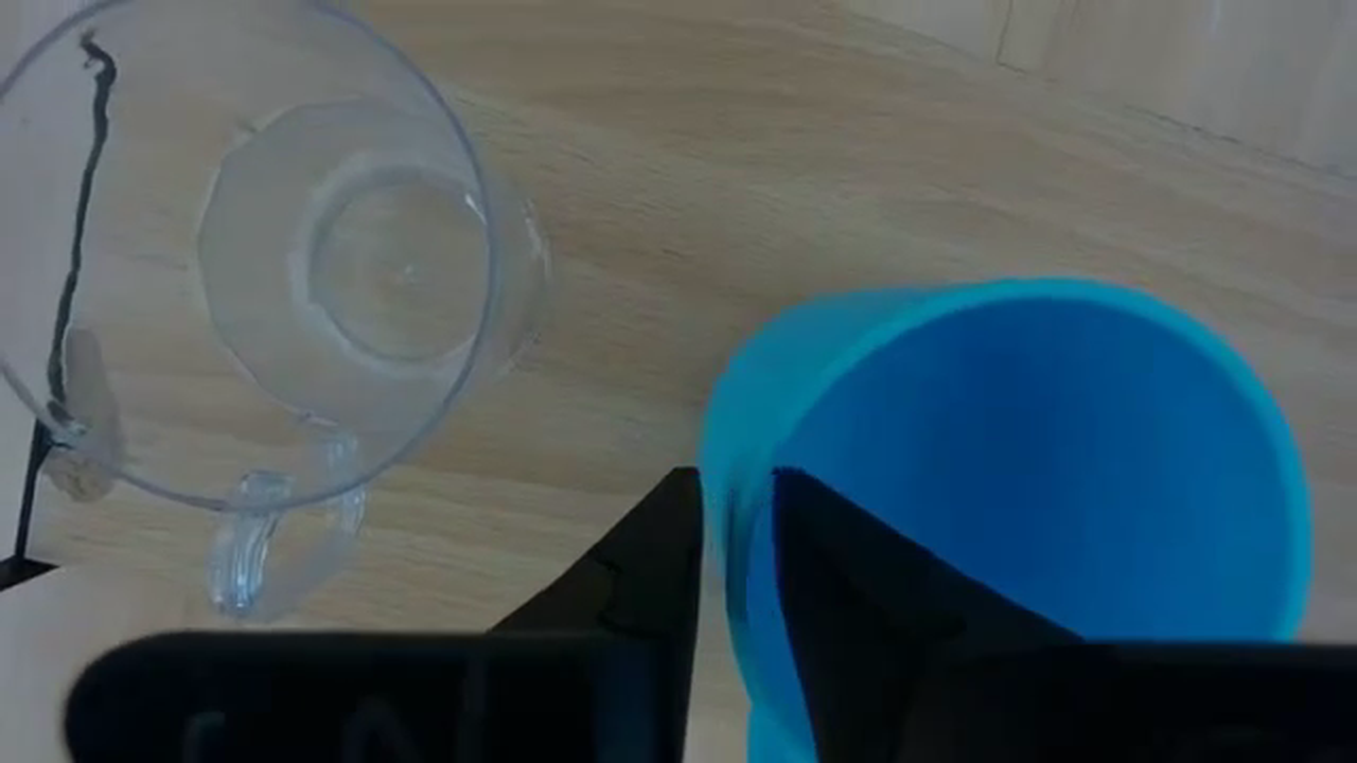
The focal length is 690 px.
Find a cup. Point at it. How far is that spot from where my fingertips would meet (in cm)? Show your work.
Where the fingertips would meet: pixel (747, 509), depth ≈ 11.0 cm
Cup: pixel (270, 234), depth ≈ 17.7 cm
Forward = object depth − fingertip depth = 17.7 − 11.0 = 6.7 cm
Right of the fingertips ≈ -11.7 cm
Down from the fingertips ≈ -5.9 cm
Straight-line distance = √(forward² + right² + down²) = √(6.7² + (-11.7)² + (-5.9)²) = 14.7 cm
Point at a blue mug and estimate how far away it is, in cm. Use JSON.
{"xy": [1029, 414], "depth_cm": 15.1}
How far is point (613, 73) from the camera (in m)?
0.177
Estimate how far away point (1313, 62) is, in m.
0.194
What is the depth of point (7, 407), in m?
0.181
